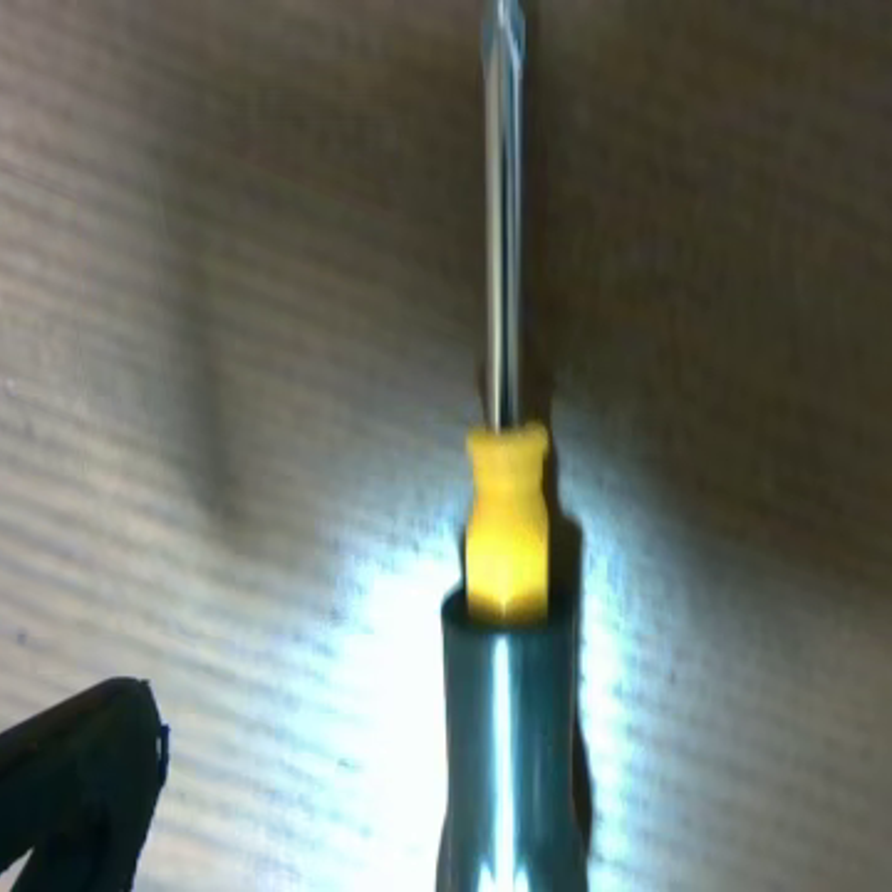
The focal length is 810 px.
What's the distance between the gripper's fingertips and the screwdriver located at (511, 828)? Use cm. -> roughly 2.8 centimeters
